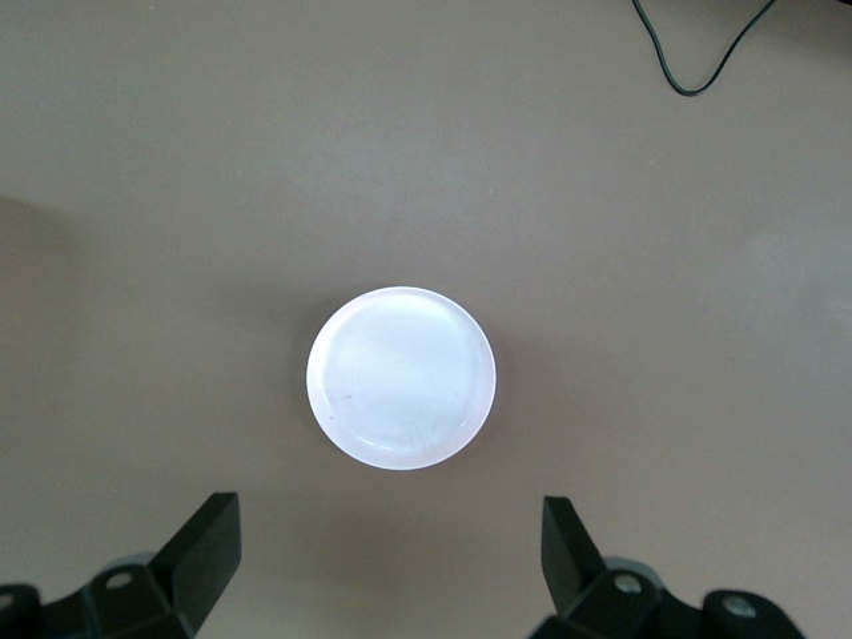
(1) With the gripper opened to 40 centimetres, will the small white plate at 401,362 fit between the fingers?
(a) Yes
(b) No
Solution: a
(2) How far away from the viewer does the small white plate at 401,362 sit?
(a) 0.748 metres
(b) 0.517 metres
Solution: b
